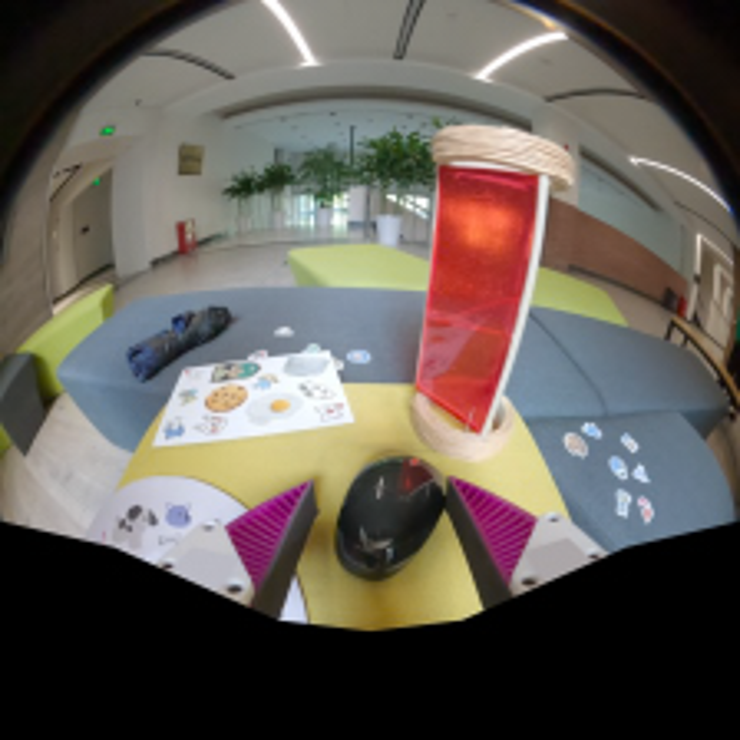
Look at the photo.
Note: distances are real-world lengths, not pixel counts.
The straight-line distance between pixel x=150, y=232 and pixel x=477, y=322 is 508.6 cm.
The photo places pixel x=477, y=322 at a depth of 19.7 cm.
The actual distance between pixel x=477, y=507 and pixel x=298, y=156 is close to 720.8 cm.
The distance of pixel x=332, y=318 from pixel x=434, y=315 is about 38.1 cm.
The camera sees pixel x=596, y=365 at a depth of 49.7 cm.
Pixel x=434, y=315 is at a depth of 22.9 cm.
